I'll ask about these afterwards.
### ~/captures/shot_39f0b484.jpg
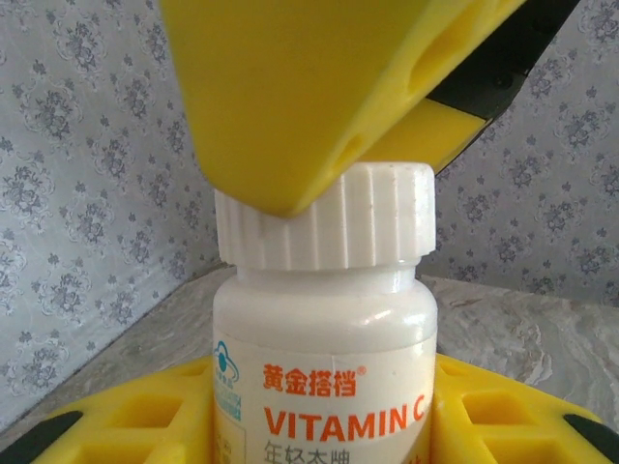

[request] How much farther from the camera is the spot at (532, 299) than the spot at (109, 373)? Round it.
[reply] 9cm farther.
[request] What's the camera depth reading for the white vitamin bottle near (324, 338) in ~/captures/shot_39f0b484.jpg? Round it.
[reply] The depth is 6cm.
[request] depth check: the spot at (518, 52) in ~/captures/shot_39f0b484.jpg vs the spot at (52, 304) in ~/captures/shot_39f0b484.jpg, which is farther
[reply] The spot at (52, 304) in ~/captures/shot_39f0b484.jpg.
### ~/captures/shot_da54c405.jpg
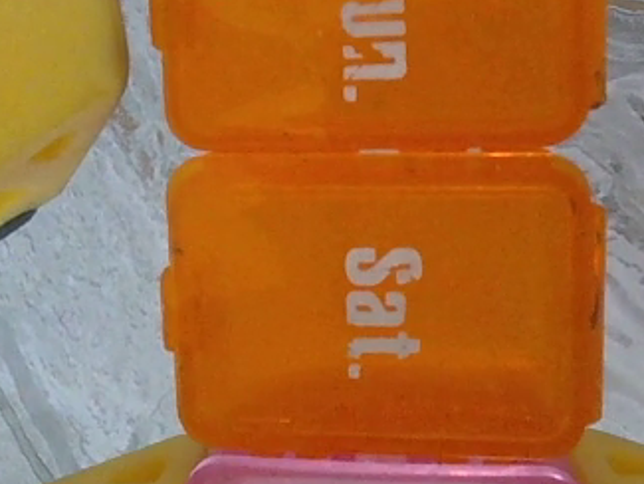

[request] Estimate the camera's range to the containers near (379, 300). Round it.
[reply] Approximately 7cm.
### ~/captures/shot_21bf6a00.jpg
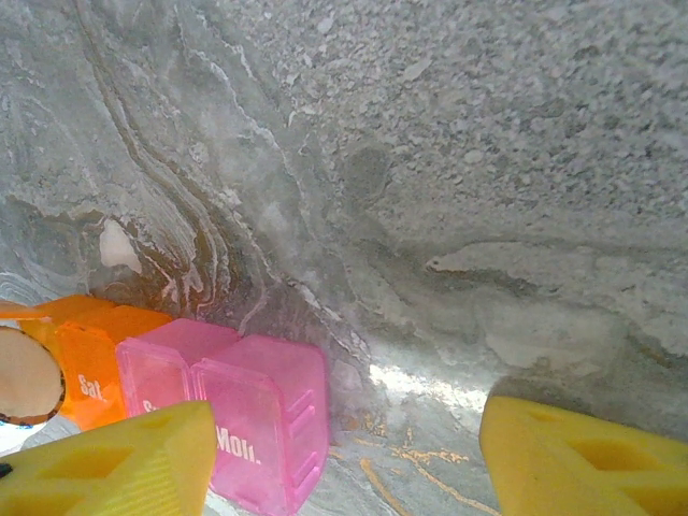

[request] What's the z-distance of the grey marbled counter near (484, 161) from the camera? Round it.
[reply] About 8cm.
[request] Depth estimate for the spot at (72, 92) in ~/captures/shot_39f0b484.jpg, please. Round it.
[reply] Approximately 42cm.
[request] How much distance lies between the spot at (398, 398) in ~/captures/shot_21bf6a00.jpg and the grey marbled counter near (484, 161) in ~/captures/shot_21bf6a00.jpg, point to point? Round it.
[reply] Just about 6cm.
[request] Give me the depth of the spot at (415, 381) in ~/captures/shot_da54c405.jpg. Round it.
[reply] Its depth is about 7cm.
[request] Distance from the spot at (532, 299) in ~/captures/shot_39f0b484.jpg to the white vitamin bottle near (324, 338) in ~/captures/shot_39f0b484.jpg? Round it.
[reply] 59cm or so.
